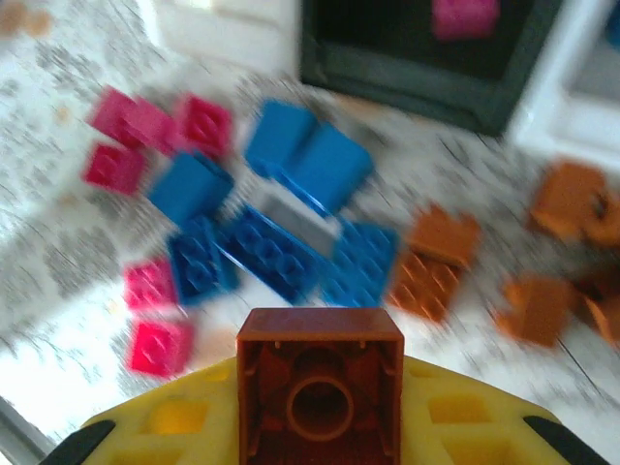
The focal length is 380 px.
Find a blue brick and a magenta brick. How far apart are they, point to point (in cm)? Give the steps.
Blue brick: at (356, 275), depth ≈ 20.2 cm
Magenta brick: at (114, 169), depth ≈ 26.1 cm
Gap in the image plane ≈ 17.4 cm
Depth gap = 26.1 - 20.2 = 5.9 cm
Total distance = √(gap in the image plane² + depth gap²) = √(17.4² + 5.9²) = 18.4 cm
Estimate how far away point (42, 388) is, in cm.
27.0
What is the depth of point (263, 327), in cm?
7.4
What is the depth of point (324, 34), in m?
0.202
